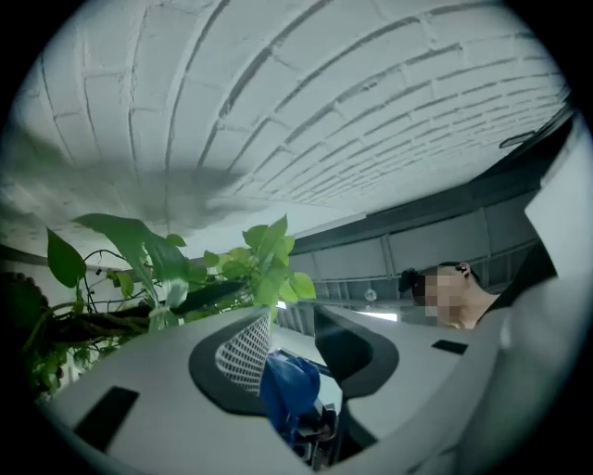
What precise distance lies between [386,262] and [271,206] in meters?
1.76

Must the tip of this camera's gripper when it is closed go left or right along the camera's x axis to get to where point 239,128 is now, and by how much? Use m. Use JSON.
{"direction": "left", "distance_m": 0.105}

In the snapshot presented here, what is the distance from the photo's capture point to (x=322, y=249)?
7.634 ft

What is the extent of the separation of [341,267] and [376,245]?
0.66 metres

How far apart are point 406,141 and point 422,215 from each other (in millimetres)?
1556

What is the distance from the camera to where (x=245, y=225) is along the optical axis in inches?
33.22

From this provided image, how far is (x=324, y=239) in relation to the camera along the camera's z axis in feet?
7.49

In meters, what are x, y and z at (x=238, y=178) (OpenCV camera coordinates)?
(-0.156, -0.157, 0.350)

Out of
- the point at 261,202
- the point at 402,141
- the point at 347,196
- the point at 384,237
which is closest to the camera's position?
the point at 402,141

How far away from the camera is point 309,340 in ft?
9.97

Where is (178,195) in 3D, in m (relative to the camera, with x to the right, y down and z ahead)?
(-0.335, -0.117, 0.322)

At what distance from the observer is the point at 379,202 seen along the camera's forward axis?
1.11 m

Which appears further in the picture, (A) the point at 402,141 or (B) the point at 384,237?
(B) the point at 384,237

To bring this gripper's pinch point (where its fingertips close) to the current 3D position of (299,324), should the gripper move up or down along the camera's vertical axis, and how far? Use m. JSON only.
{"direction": "down", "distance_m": 2.420}

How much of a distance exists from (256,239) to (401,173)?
29.10 inches

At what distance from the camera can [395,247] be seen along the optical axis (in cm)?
157.5

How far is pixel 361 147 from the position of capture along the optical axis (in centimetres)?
32.2

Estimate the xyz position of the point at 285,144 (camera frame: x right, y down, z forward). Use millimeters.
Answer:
(-22, -198, 270)

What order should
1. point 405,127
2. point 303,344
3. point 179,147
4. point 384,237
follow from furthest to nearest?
point 303,344 → point 384,237 → point 405,127 → point 179,147

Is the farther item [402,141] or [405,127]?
[402,141]

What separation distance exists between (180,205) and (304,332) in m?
4.21

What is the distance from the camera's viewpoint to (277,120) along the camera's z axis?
20.1cm

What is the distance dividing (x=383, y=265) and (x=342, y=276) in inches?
26.49

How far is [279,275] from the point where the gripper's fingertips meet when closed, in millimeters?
299

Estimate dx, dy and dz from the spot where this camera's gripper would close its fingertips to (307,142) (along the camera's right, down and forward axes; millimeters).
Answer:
(17, -262, 166)

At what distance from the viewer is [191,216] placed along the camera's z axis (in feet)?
1.58

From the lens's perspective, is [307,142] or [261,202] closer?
[307,142]
